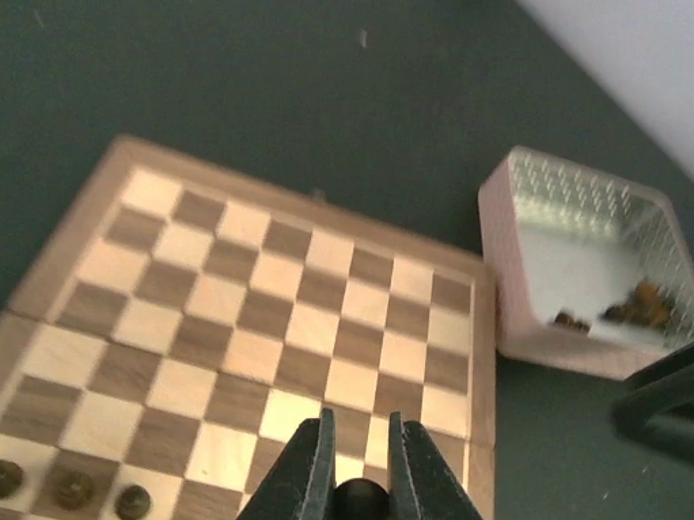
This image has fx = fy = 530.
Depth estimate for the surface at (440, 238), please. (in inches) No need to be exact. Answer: 17
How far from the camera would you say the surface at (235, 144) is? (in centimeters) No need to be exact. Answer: 43
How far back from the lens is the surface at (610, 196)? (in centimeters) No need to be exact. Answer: 49
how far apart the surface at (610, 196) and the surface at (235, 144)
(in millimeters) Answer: 343
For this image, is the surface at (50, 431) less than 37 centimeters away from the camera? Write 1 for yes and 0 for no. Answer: 1
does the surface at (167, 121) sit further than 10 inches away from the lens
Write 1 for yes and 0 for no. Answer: 1
